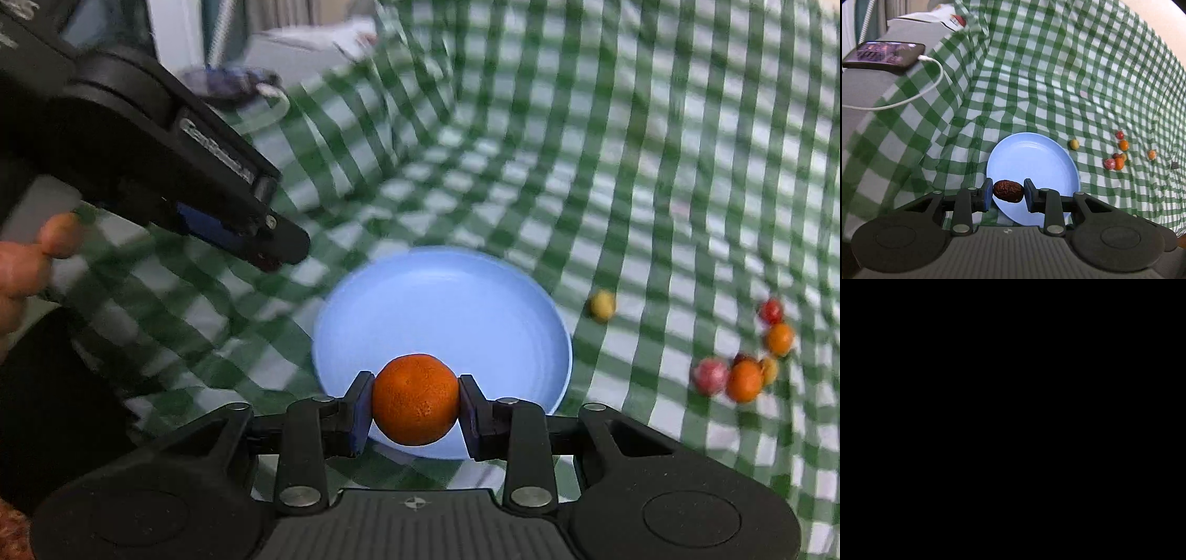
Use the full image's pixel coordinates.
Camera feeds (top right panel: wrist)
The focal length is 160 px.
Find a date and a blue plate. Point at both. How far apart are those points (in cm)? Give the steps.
Date: at (1008, 191), depth ≈ 13.3 cm
Blue plate: at (1033, 156), depth ≈ 33.8 cm
Offset across the image ≈ 5.4 cm
Depth offset = 33.8 - 13.3 = 20.5 cm
Total distance = √(offset across the image² + depth offset²) = √(5.4² + 20.5²) = 21.2 cm
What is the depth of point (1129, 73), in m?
0.500
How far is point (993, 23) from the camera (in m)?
0.423
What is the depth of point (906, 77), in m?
0.187
